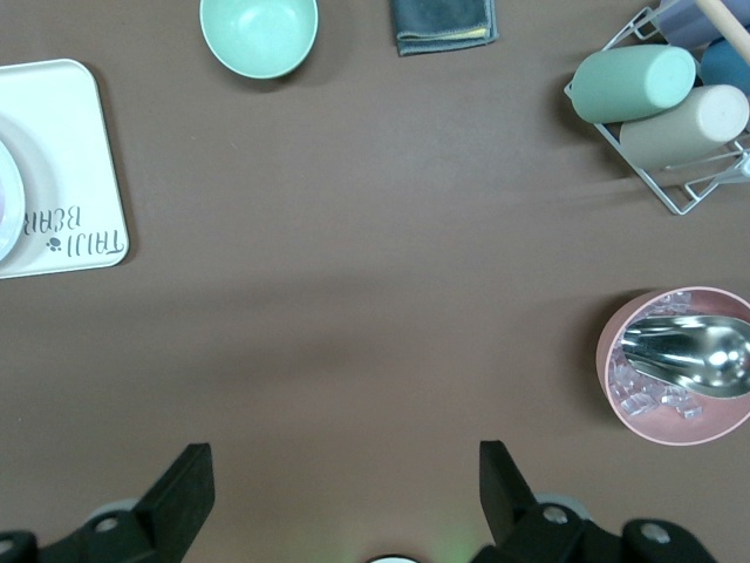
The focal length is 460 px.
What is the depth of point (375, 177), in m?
0.589
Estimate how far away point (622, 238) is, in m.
0.593
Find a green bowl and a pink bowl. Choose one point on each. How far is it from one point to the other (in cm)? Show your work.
Green bowl: pixel (261, 38), depth ≈ 55.5 cm
Pink bowl: pixel (662, 427), depth ≈ 57.3 cm
Gap across the image ≈ 70.2 cm
Depth gap = 57.3 - 55.5 = 1.8 cm
Straight-line distance = √(gap across the image² + depth gap²) = √(70.2² + 1.8²) = 70.2 cm
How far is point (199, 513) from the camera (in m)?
0.139
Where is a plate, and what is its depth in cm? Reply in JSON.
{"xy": [12, 184], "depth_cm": 60.3}
